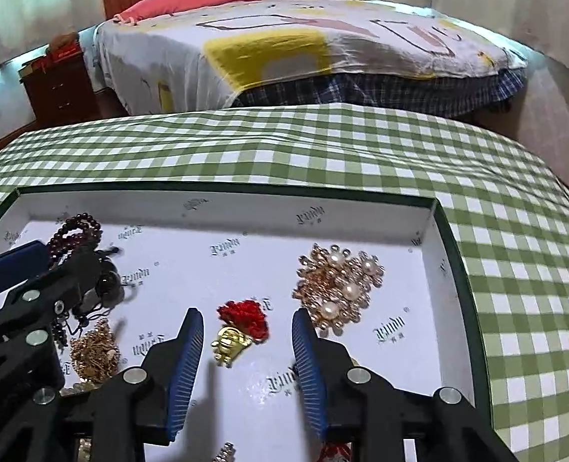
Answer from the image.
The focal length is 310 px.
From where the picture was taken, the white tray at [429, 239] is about 18 centimetres away.
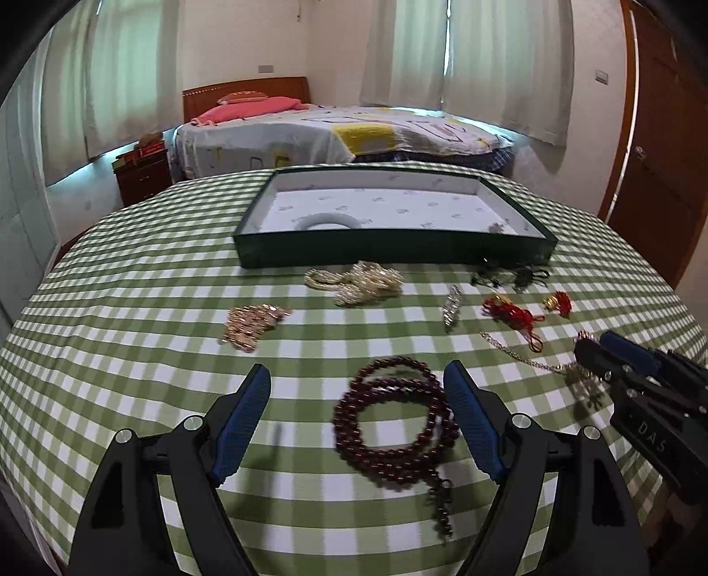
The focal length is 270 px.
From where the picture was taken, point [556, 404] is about 14 centimetres away.
